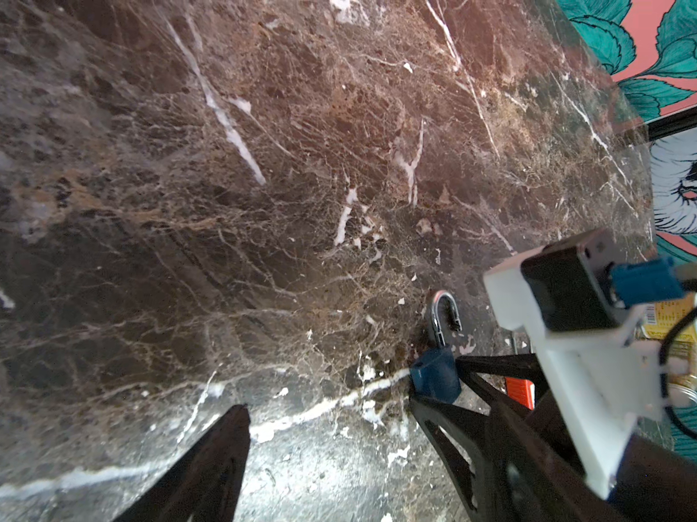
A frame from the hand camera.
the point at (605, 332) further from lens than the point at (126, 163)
no
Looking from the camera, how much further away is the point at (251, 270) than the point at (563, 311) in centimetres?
4.8
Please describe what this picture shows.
The picture shows a robotic device with a white and black body and black fingers at a small blue padlock on a dark brown, white-veined surface, with colorful patterned items along the right edge.
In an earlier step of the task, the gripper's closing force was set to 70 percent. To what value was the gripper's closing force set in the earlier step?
The gripper's closing force was set to 70 percent.
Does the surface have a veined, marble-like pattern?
Yes, it does.
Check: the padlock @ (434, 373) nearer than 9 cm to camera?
no
